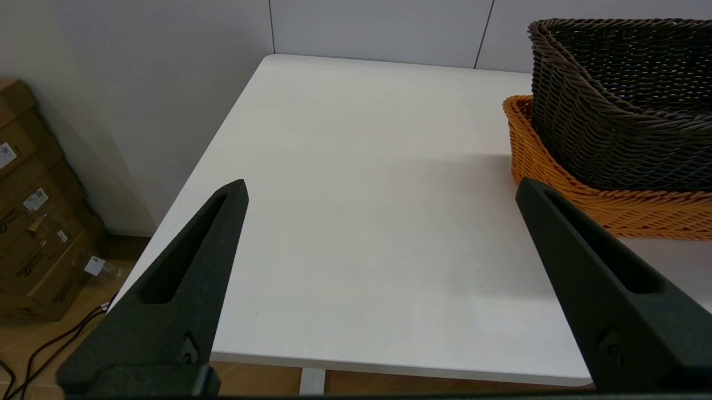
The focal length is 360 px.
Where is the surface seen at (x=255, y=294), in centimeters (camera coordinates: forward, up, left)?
(31.4, -7.9, 9.3)

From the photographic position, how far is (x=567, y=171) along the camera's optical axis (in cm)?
34.2

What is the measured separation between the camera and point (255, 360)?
0.28 metres

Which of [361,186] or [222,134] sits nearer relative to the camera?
[361,186]

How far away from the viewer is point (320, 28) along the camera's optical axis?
664 mm

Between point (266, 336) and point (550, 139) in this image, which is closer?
point (266, 336)

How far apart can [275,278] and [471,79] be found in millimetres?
544

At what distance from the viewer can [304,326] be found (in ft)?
0.97

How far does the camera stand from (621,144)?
283 mm

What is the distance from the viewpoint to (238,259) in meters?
0.34

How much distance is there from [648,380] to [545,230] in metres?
0.05

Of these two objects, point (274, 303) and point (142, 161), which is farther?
point (142, 161)

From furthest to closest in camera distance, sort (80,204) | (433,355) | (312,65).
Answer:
(80,204) > (312,65) > (433,355)

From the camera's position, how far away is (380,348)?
0.29 meters

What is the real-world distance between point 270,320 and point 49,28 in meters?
0.79

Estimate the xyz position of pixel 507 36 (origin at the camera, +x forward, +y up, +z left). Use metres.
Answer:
(0.662, 0.312, -0.270)

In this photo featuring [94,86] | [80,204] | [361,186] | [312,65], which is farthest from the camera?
[80,204]

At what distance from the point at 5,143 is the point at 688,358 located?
1119 mm

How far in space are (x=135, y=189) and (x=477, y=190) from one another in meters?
0.95

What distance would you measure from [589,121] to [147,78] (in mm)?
803

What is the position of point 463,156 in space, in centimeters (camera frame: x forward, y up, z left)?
(48.7, 6.5, -13.8)

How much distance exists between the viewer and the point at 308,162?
455mm

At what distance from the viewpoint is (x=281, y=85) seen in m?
0.60
